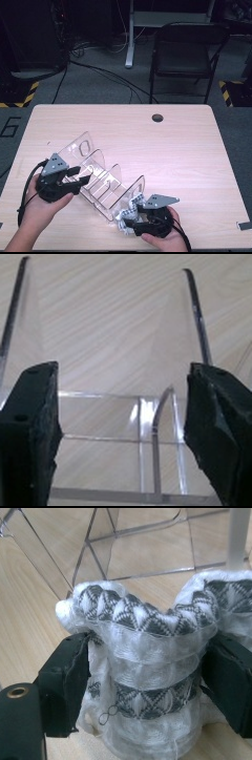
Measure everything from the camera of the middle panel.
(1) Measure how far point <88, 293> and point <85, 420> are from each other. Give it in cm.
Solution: Roughly 15cm
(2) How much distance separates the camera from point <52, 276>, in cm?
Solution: Roughly 37cm
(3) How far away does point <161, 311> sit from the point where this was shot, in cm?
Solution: Roughly 36cm
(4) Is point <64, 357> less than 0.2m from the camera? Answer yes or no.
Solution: No
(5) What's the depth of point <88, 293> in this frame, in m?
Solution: Roughly 0.36m
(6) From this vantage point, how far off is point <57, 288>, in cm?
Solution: Roughly 36cm
